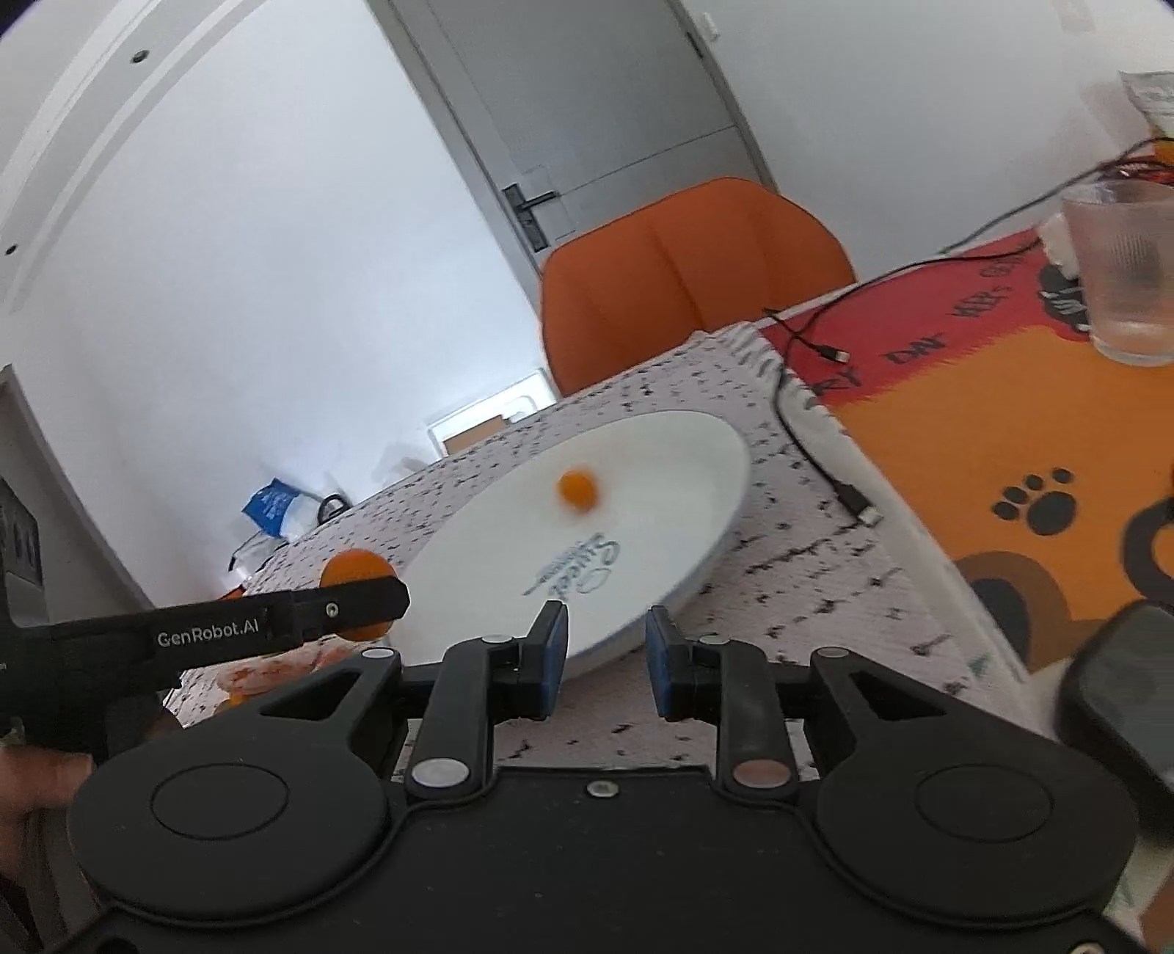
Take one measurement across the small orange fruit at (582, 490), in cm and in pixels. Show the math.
Real span ≈ 2.8 cm
Opposite edges: (564, 473), (596, 504)
Apparent span = sqrt((596 - 564)^2 + (504 - 473)^2) = 45 px
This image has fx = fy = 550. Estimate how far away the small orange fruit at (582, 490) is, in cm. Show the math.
Depth = focal length * real span / apparent span = 550 * 2.8 / 45 = 34.2 cm
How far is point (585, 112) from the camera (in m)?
1.414
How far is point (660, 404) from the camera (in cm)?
44.5
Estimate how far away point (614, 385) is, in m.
0.544
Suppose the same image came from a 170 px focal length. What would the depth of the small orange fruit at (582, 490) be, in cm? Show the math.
Depth = focal length * real span / apparent span = 170 * 2.8 / 45 = 10.6 cm
